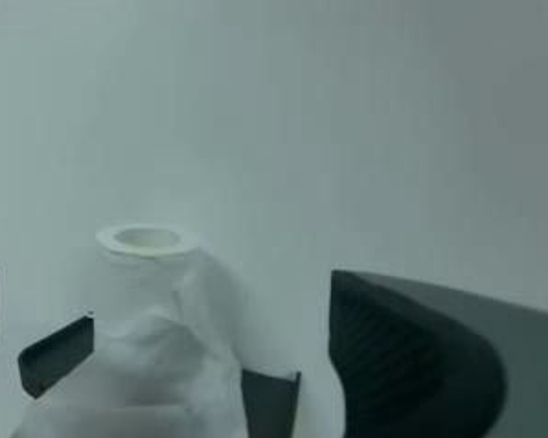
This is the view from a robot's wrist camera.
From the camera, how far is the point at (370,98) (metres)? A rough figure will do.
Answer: About 0.17m
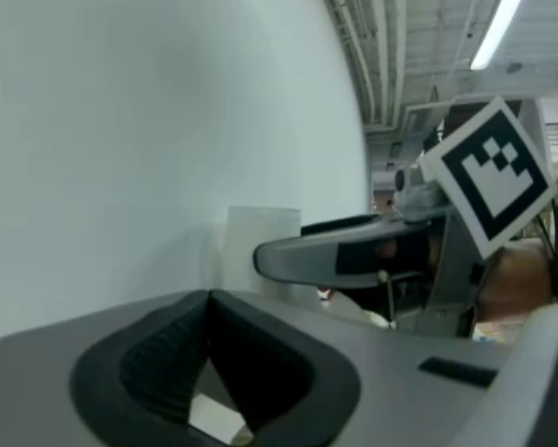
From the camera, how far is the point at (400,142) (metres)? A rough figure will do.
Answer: About 4.58m
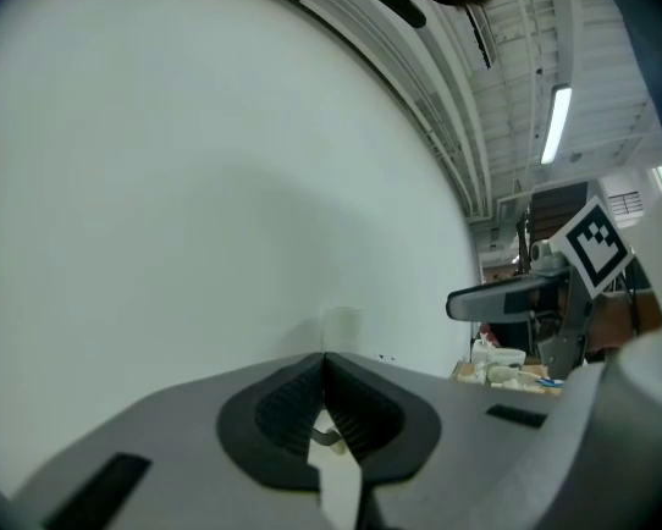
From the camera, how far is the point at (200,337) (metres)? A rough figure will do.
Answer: About 0.17m
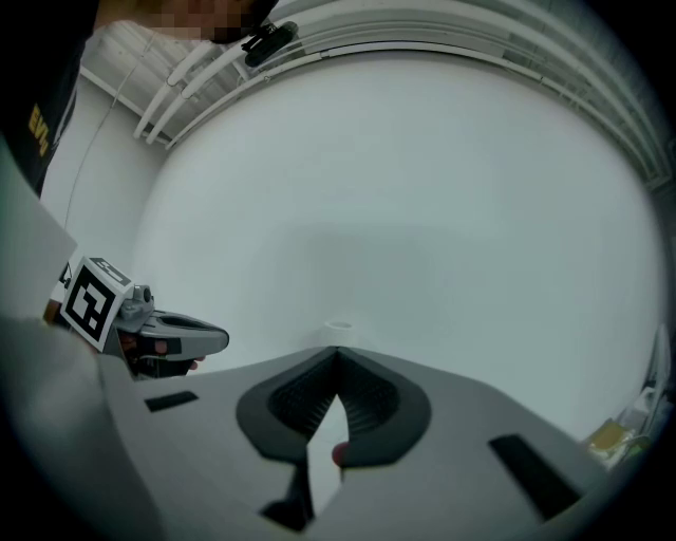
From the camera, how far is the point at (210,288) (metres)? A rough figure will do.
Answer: About 0.41m
